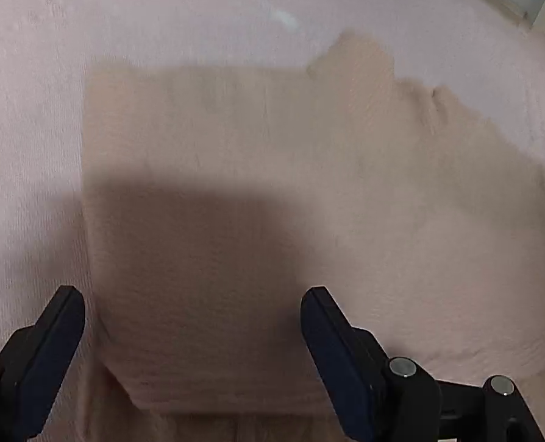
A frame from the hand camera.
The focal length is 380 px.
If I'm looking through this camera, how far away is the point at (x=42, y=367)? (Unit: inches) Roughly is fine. 3 in, roughly.
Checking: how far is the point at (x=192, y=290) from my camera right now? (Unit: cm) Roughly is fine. Close to 12 cm.
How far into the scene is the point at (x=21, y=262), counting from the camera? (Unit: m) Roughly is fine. About 0.11 m.
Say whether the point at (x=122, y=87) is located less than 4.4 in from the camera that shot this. no
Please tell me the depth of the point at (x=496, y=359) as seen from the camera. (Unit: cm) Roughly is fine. Roughly 14 cm from the viewpoint.
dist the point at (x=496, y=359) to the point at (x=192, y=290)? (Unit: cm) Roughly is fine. Somewhere around 14 cm.
